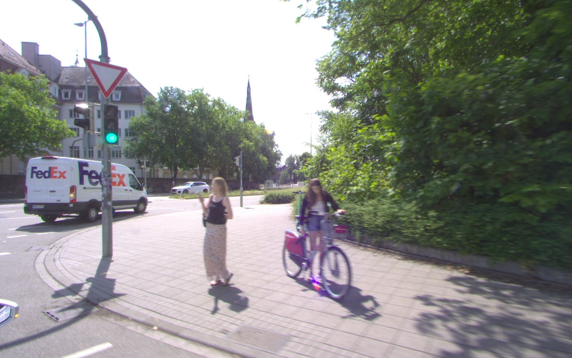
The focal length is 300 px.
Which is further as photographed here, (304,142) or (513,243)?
(304,142)

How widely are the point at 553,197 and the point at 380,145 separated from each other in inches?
149

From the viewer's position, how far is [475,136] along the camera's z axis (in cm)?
561

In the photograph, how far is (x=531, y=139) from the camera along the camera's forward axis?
19.5 ft

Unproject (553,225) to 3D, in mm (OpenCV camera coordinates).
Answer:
(3817, 643, 4304)

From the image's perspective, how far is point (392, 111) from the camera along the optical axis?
22.6 feet

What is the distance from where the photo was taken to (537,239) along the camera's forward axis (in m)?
4.43

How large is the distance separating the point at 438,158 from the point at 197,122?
156ft

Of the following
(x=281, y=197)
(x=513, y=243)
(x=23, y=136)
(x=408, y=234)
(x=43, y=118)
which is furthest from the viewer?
(x=43, y=118)

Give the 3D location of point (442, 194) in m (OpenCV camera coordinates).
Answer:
(2.80, 0.27, 5.44)

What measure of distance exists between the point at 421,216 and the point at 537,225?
175cm

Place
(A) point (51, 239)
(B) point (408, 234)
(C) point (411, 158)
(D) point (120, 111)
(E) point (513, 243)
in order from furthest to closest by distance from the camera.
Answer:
(A) point (51, 239), (C) point (411, 158), (D) point (120, 111), (B) point (408, 234), (E) point (513, 243)

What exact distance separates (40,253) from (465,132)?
9476 millimetres

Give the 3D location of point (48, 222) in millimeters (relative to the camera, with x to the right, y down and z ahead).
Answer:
(-9633, 1681, 12406)

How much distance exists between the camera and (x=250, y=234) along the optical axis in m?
8.69

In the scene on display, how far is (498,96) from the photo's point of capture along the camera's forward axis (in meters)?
5.04

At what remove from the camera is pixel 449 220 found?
5335mm

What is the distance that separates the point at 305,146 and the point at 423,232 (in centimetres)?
711

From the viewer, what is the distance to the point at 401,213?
6051 mm

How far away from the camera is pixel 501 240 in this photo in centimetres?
474

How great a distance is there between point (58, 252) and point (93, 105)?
3.43 m

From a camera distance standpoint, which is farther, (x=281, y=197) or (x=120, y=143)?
(x=281, y=197)

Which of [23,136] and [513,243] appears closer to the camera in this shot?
[513,243]
